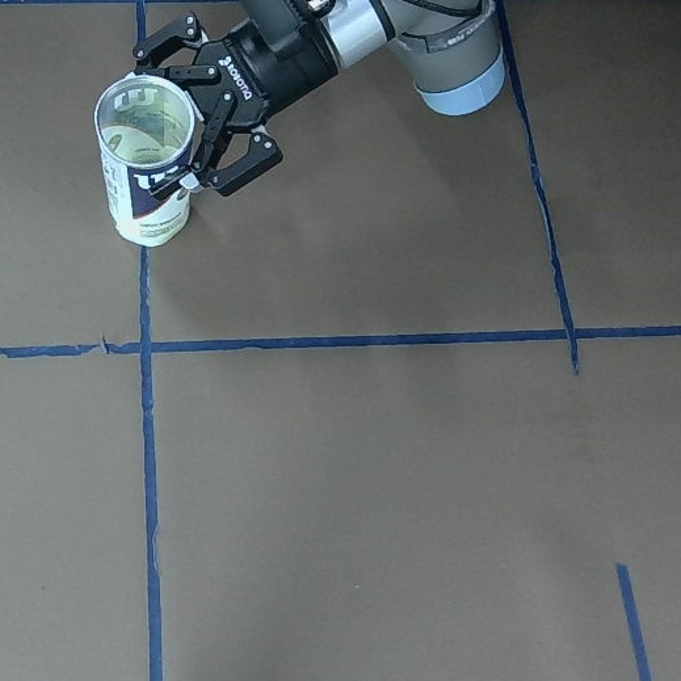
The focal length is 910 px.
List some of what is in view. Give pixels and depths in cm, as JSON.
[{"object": "clear tennis ball can", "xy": [142, 118], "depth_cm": 75.2}]
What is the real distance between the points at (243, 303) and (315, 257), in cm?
8.6
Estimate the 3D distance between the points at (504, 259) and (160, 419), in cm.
37.0
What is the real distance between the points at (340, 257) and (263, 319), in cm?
10.1
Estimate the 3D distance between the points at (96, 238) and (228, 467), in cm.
25.2
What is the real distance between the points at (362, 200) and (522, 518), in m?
0.329
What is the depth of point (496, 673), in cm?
73.4
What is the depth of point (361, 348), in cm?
84.3
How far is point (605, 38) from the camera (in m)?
1.004
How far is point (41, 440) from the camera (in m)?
0.797
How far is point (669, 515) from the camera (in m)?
0.790
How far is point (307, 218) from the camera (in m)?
0.891
